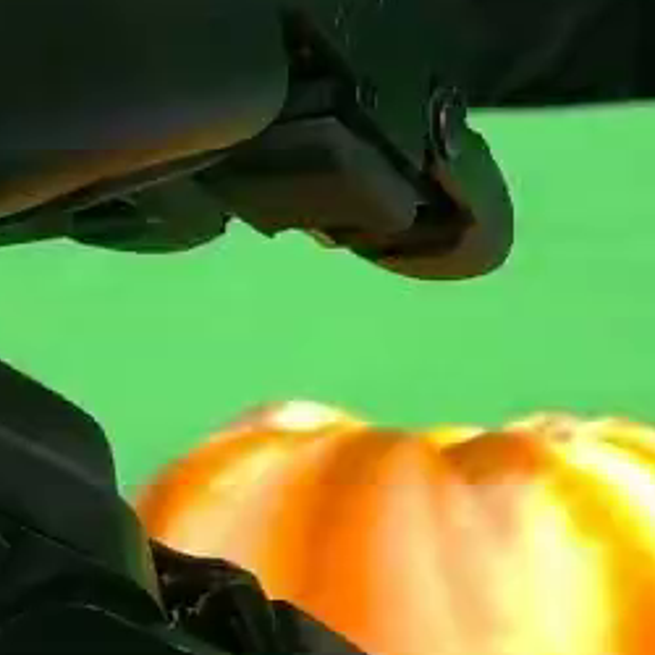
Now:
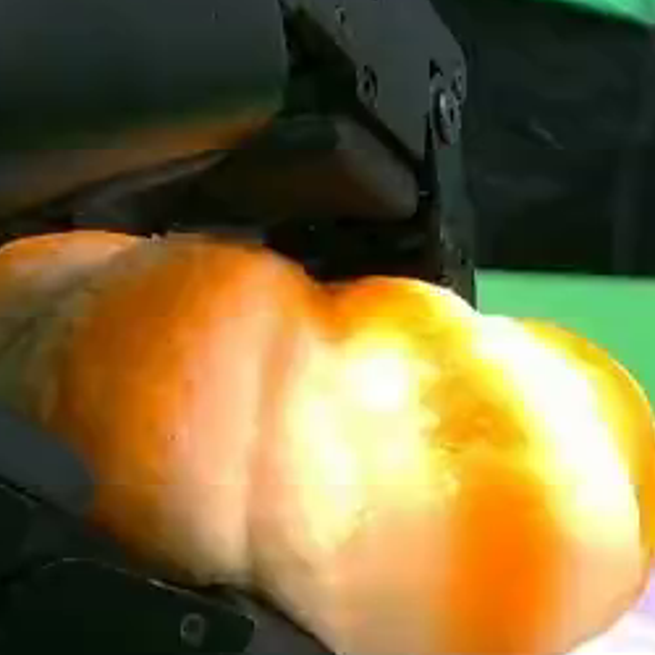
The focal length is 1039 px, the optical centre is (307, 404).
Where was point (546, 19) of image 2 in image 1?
out of view
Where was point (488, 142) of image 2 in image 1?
out of view
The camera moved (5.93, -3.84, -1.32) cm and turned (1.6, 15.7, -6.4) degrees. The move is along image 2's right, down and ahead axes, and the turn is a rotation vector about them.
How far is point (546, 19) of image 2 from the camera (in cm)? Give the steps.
In image 1: out of view, so can't triangulate
Estimated depth ≈ 73.3 cm
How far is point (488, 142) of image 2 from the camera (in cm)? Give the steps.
In image 1: out of view, so can't triangulate
Estimated depth ≈ 78.3 cm
